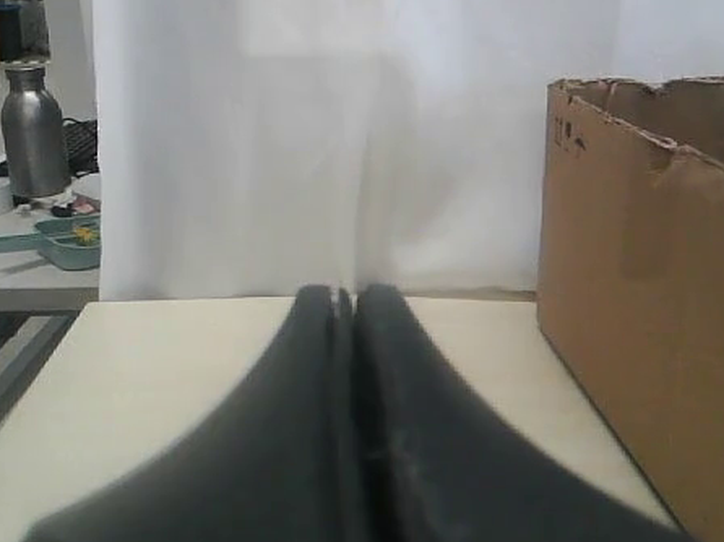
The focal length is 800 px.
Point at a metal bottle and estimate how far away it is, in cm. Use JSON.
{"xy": [31, 114], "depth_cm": 107.0}
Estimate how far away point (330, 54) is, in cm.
64.0
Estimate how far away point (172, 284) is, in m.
0.70
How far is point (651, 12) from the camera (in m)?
0.64
